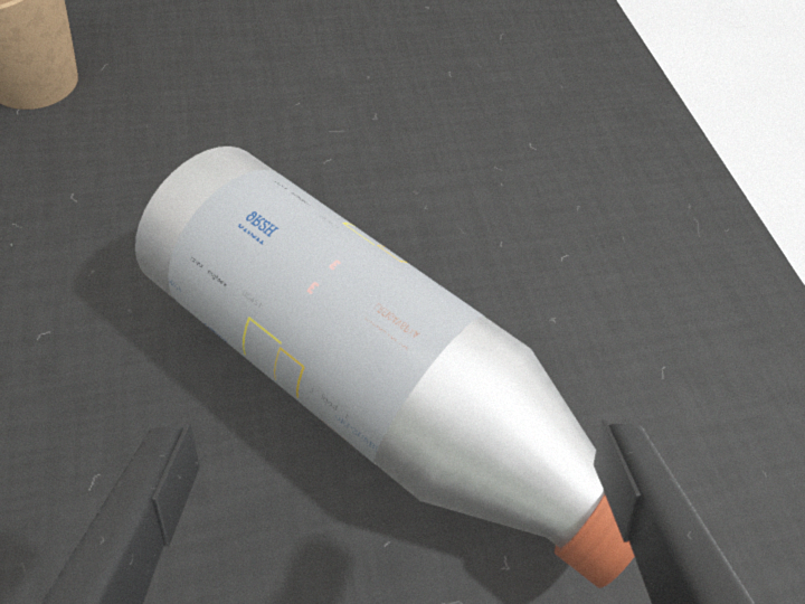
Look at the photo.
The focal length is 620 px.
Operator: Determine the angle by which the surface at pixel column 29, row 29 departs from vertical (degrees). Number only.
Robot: 10
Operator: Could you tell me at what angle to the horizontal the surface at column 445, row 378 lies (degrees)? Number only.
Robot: 14
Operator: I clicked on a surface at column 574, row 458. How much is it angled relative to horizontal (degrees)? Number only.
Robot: 24
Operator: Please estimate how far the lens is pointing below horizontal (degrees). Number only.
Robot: 58
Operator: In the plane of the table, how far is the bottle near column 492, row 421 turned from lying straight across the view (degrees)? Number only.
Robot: 38
